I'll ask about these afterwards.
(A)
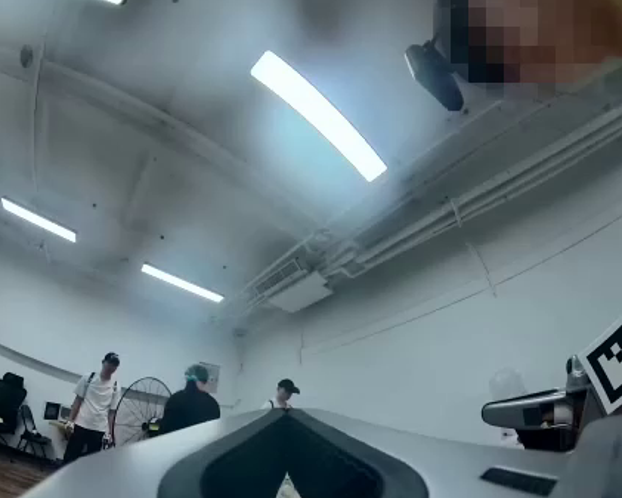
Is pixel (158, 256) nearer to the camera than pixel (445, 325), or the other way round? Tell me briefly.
Pixel (445, 325) is in front.
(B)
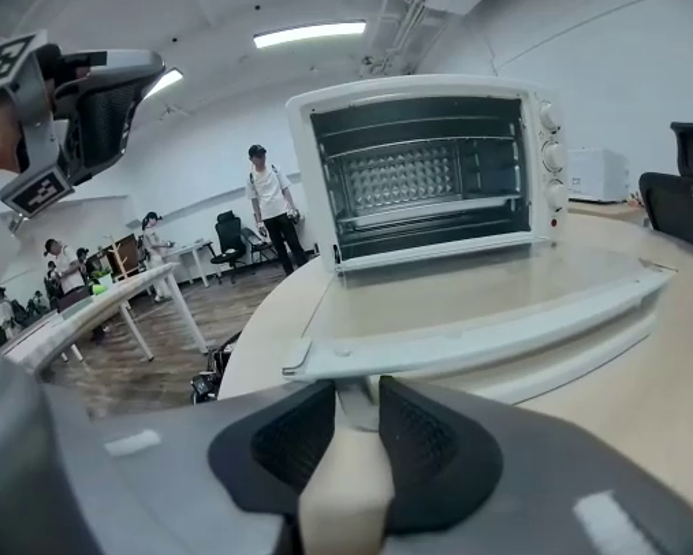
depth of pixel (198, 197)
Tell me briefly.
Somewhere near 3.23 meters.
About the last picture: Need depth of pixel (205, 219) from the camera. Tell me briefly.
3.41 meters from the camera.
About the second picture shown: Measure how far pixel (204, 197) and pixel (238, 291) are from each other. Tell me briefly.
I'd say 2.06 meters.
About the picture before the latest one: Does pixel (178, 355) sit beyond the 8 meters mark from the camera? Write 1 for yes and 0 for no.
0
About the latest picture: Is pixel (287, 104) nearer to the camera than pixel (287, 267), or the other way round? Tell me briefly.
The closer one is pixel (287, 104).
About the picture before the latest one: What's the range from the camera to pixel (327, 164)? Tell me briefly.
Approximately 2.60 meters.
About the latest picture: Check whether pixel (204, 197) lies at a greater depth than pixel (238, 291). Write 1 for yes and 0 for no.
1
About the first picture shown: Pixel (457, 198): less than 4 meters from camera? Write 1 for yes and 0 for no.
1
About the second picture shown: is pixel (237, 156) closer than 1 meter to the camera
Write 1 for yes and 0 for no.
0
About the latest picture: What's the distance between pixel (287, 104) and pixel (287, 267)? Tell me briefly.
About 2.65 meters, straight-line.
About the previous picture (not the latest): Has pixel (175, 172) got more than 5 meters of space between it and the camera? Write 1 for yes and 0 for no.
0
